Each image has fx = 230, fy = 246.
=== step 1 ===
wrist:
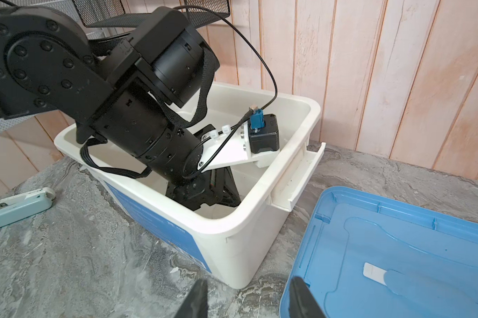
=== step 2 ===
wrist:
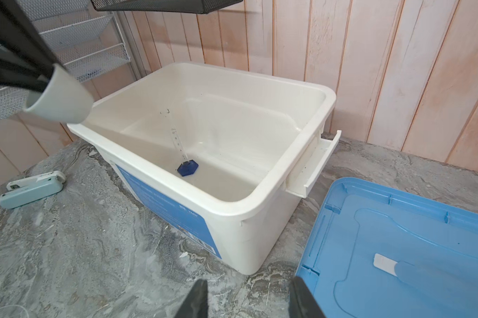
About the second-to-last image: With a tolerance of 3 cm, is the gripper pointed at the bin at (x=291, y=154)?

no

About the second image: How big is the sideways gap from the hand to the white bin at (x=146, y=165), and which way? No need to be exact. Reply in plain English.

Probably 10 cm to the left.

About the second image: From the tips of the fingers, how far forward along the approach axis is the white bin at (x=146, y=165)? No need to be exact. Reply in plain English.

15 cm or so.

